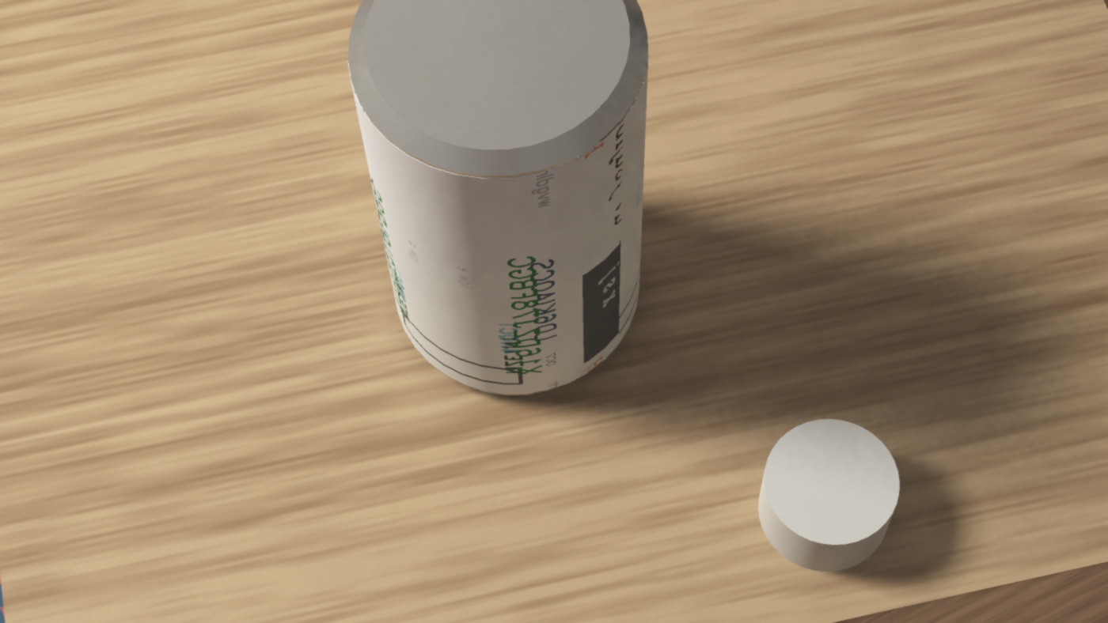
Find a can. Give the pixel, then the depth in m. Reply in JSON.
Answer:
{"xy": [506, 179], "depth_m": 0.423}

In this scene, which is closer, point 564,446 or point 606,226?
point 606,226

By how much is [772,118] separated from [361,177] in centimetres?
11.8

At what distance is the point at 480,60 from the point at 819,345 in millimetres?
149

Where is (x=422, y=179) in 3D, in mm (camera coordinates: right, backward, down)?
(-29, -432, -29)

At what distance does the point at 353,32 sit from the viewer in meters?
0.438

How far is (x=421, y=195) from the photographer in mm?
439

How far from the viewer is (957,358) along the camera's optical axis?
1.740 ft

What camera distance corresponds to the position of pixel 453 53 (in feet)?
1.414

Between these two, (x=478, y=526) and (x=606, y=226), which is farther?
(x=478, y=526)

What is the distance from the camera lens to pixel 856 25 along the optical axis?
579 millimetres

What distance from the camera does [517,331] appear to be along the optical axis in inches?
19.27

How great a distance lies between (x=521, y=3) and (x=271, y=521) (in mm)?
159

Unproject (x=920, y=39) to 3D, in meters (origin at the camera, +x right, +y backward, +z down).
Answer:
(0.106, -0.576, -0.079)

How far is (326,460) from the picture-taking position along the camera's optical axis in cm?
52.1

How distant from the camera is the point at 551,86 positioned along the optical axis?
42.7 centimetres

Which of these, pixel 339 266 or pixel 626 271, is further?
pixel 339 266

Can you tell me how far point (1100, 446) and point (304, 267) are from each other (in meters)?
0.218
